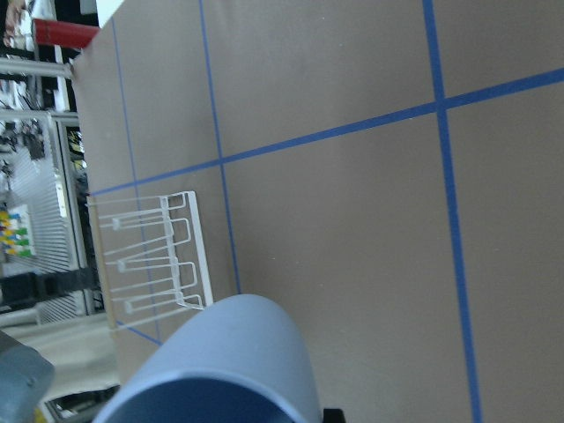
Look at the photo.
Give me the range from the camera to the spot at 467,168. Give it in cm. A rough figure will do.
38 cm
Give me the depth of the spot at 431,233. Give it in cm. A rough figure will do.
41 cm
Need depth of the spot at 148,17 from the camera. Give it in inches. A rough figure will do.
33 in
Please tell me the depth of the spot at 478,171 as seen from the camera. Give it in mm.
369 mm
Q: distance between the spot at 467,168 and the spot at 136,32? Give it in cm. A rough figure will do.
78 cm
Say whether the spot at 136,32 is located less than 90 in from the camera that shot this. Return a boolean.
true
